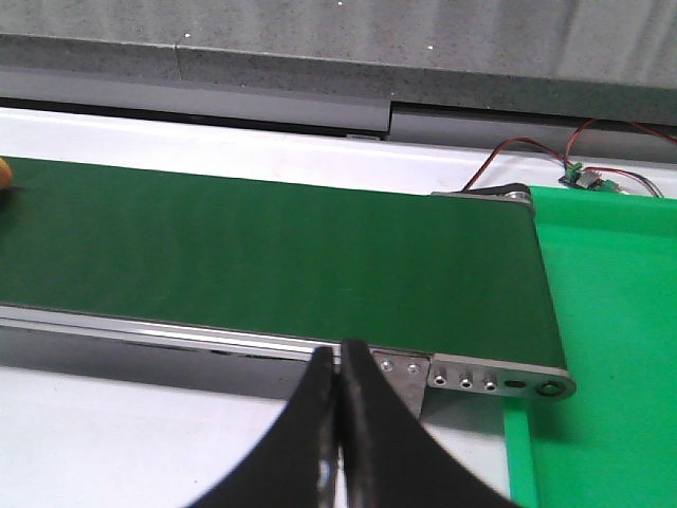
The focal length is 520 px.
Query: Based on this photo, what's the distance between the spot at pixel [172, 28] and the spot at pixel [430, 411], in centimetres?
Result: 44 cm
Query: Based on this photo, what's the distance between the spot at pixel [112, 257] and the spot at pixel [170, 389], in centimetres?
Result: 10 cm
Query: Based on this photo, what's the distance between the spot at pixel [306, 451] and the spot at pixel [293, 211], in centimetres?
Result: 31 cm
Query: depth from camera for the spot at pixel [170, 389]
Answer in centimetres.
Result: 35 cm
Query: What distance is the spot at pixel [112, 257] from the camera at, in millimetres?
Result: 342 mm
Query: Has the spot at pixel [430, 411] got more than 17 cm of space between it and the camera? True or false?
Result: true
